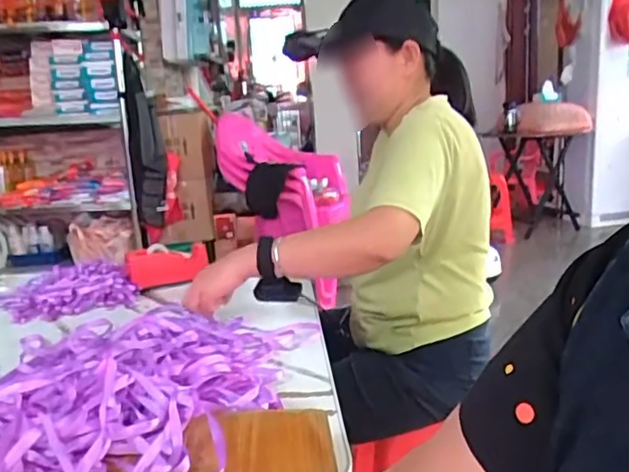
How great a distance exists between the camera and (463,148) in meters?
1.000

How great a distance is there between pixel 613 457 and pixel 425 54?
987 millimetres

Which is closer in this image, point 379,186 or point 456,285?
point 379,186

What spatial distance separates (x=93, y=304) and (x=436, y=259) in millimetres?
597

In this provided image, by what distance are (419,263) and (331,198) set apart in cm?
191.4

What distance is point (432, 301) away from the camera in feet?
3.516

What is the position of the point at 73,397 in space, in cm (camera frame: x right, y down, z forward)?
(-23.1, 15.5, 58.1)

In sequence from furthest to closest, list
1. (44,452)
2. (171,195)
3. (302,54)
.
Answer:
(171,195) → (302,54) → (44,452)

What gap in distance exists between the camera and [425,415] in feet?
3.623

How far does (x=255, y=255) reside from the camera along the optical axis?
2.960 feet

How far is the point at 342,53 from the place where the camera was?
1.142 metres

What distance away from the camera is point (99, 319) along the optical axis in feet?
3.218

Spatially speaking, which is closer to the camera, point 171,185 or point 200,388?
point 200,388

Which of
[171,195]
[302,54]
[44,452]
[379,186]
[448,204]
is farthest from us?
[171,195]

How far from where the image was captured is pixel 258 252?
2.956 ft

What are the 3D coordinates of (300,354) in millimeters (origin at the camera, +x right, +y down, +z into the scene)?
(-18, 161, 823)

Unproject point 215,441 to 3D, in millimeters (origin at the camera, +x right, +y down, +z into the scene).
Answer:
(-85, 176, 522)

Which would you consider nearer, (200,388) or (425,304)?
(200,388)

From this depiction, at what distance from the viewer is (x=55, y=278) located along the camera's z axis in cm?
109.7

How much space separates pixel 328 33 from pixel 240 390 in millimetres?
759

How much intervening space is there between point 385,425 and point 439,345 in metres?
0.173

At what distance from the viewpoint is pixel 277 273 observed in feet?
2.896

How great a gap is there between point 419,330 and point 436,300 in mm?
62
